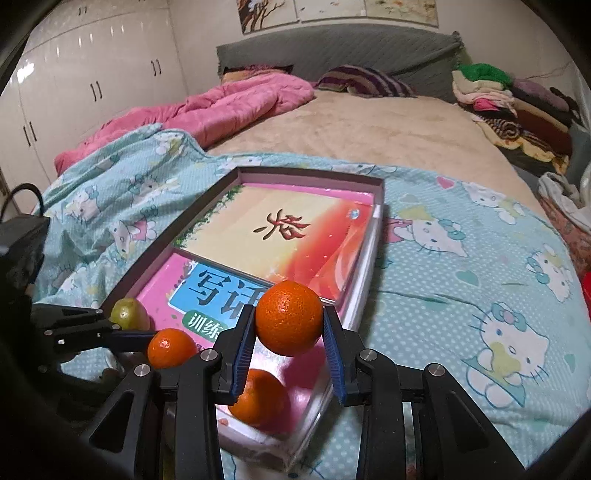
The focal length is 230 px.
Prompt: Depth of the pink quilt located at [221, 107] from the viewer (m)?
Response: Relative to the camera, the pink quilt located at [221, 107] sits at a depth of 0.608 metres.

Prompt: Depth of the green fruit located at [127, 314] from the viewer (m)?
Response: Relative to the camera, the green fruit located at [127, 314] sits at a depth of 0.156 metres.

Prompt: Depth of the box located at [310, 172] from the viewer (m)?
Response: Relative to the camera, the box located at [310, 172] sits at a depth of 0.301 metres.

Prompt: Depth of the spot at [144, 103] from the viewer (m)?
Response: Relative to the camera, the spot at [144, 103] sits at a depth of 1.710 metres.

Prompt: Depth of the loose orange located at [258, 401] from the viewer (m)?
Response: Relative to the camera, the loose orange located at [258, 401] sits at a depth of 0.111 metres.

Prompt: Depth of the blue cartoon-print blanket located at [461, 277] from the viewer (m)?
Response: Relative to the camera, the blue cartoon-print blanket located at [461, 277] sits at a depth of 0.174 metres.

